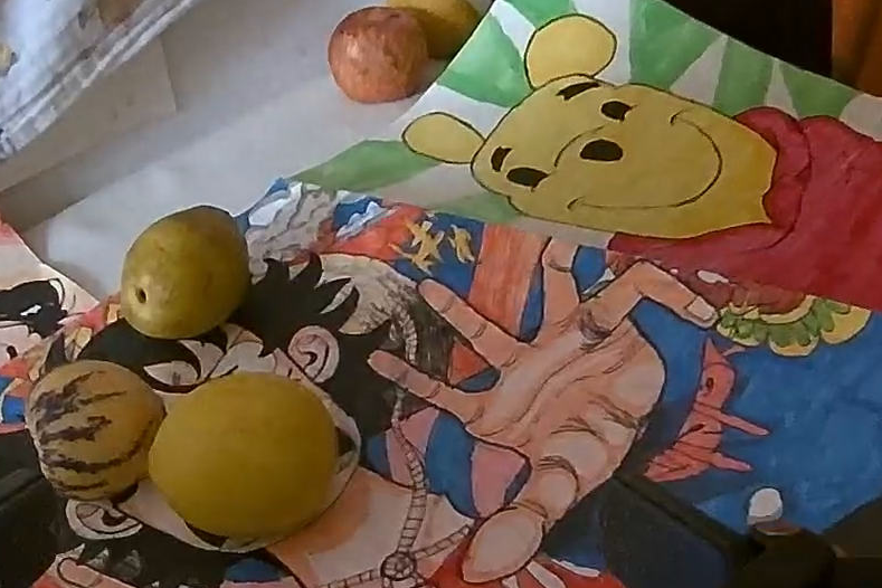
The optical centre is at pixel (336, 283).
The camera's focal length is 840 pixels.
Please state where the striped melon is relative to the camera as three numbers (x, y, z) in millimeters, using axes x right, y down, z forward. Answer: (-83, 47, 285)
